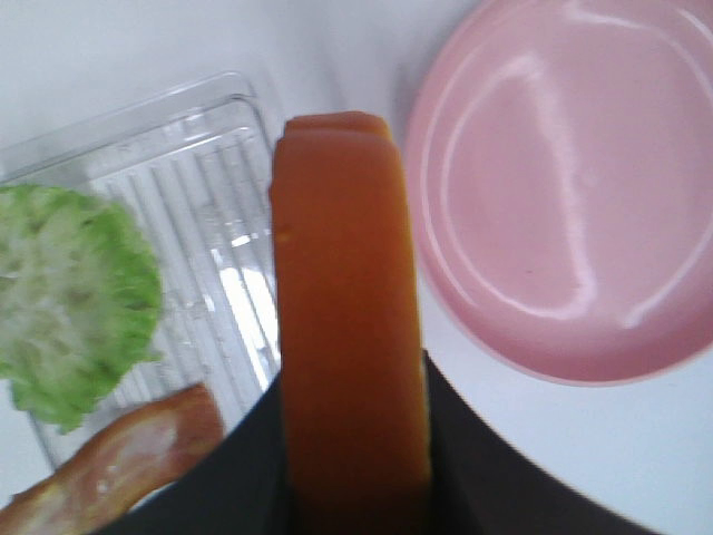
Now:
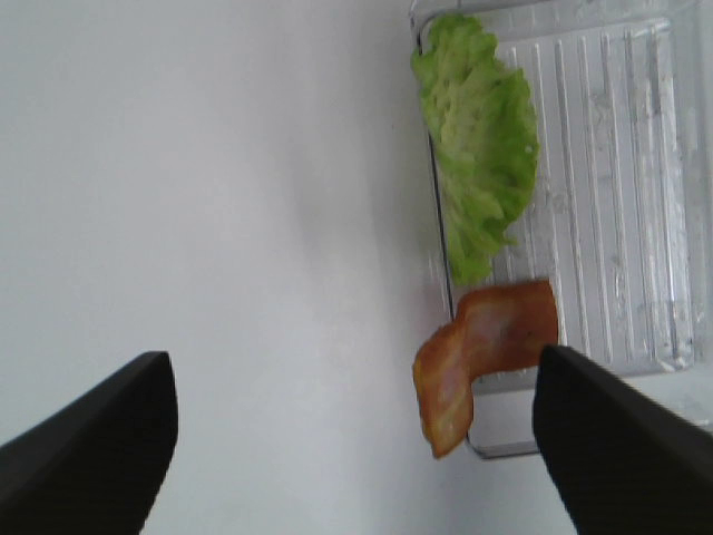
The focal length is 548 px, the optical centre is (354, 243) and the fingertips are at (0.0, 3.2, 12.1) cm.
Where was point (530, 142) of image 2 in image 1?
[148, 262]
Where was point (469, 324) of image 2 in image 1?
[116, 453]
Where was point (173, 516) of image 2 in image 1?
out of view
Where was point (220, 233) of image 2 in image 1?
out of view
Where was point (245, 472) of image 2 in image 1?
out of view
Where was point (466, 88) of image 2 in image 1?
[47, 238]
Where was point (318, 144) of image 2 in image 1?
out of view
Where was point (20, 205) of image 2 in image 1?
out of view
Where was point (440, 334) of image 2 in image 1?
[18, 501]
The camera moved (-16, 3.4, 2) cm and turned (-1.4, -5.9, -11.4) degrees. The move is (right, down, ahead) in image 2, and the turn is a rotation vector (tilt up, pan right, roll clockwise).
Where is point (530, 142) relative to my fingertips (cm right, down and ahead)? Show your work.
Match in image 1: (148, 262)
Lens distortion: small
Corrected for the turn = (148, 262) rotated by (1.4, 5.9, 11.4) degrees = (211, 214)
Shift in x = 211 - 530 = -319 px
Pixels from centre = 211 - 354 = -143 px
Depth = (focal length * move right - pixels from centre * move ahead) / shift = (548 * (-16) - (-143) * 2) / (-319) = (-8768 - (-286)) / (-319) = -8482 / (-319) = 26.6 cm
Right of the camera = (x - centre x) * depth / focal length = (530 - 354) * 26.6 / 548 = 8.5 cm
Down from the camera = (y - centre y) * depth / focal length = (142 - 243) * 26.6 / 548 = -4.9 cm
From the fingertips = (right, down, depth) - fingertips = (8.5, -4.9, 26.6) - (0.0, 3.2, 12.1) = (8.5, -8.1, 14.5) cm
Would the fingertips close on that exact spot? no
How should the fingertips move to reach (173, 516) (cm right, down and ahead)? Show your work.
Match in image 1: out of view, so can't triangulate
Depth ≈ 30.5 cm
Right of the camera ≈ -10.0 cm
Down from the camera ≈ 15.0 cm
From the fingertips = (right, down, depth) - fingertips = (-10.0, 15.0, 30.5) - (0.0, 3.2, 12.1) = (-10.0, 11.8, 18.4) cm
Would the fingertips close on that exact spot? no
